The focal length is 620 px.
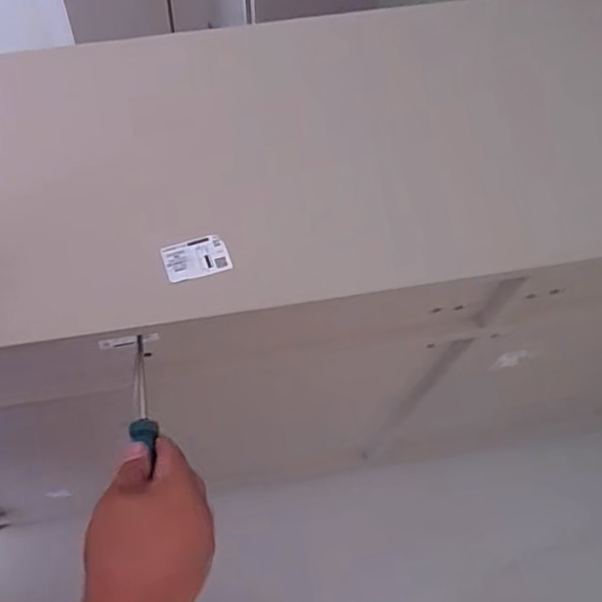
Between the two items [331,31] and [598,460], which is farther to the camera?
[598,460]

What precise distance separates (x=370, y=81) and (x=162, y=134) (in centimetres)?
25.8

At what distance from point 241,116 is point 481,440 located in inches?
38.38

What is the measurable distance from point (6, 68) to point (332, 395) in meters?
0.566

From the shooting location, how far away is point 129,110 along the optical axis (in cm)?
70.3

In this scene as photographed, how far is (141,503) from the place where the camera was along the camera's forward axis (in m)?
0.453

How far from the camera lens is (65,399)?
0.675 metres

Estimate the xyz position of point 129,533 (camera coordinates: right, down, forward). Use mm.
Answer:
(-121, 158, 444)

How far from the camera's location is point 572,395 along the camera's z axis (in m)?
1.334

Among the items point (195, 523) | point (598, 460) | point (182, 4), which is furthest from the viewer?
point (598, 460)

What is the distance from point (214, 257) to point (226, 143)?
0.208 meters

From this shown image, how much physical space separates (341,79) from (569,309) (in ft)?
1.334

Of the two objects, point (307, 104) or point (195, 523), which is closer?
point (195, 523)

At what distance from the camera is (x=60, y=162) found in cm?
69.5

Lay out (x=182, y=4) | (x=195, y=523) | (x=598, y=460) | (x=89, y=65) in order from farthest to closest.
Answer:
1. (x=598, y=460)
2. (x=182, y=4)
3. (x=89, y=65)
4. (x=195, y=523)

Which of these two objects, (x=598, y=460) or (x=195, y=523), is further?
(x=598, y=460)

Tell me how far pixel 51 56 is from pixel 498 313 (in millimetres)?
609

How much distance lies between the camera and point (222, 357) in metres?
0.706

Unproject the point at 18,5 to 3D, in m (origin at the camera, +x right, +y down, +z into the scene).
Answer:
(-0.719, -0.756, 1.416)

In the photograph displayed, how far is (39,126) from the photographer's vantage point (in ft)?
2.240

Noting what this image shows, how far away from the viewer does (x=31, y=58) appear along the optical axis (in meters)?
0.677

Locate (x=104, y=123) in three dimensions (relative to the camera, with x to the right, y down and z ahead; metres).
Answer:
(-0.238, -0.215, 0.700)

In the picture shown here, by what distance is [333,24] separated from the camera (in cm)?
74.0
